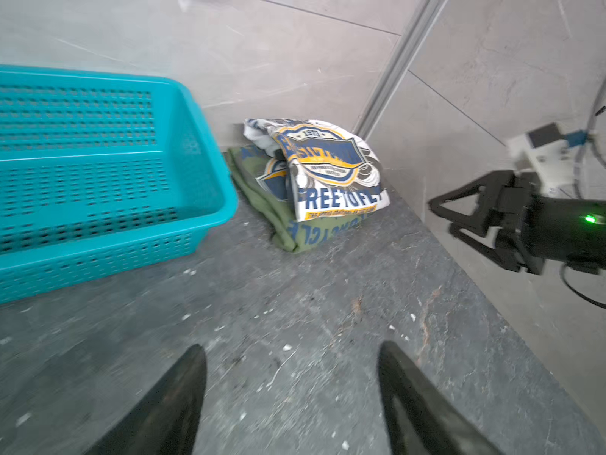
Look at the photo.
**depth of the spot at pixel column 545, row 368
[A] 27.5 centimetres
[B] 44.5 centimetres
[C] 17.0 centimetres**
B

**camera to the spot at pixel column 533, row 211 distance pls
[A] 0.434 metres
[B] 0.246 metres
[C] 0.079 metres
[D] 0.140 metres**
B

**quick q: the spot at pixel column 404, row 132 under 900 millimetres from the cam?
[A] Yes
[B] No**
A

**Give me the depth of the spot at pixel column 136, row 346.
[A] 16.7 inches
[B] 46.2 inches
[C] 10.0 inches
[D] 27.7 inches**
C

